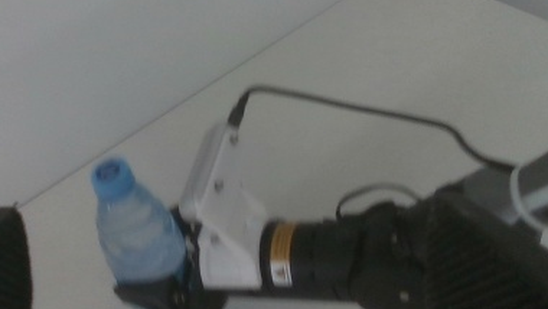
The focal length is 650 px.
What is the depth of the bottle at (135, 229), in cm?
51.7
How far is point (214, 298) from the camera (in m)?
0.513
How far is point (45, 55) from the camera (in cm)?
65.8
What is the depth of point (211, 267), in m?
0.495
